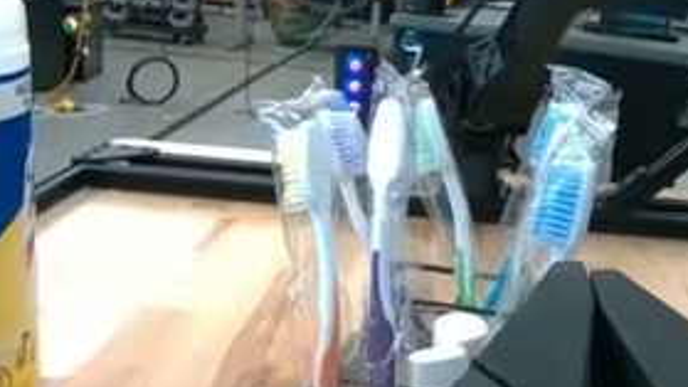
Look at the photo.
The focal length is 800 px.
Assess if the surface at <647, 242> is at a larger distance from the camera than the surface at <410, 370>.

yes

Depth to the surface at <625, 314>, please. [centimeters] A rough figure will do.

9

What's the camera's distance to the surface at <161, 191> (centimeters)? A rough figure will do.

80

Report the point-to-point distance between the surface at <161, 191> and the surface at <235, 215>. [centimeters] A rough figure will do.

9

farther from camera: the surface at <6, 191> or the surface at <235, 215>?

surface at <235, 215>

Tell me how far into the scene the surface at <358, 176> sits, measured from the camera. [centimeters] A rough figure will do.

29

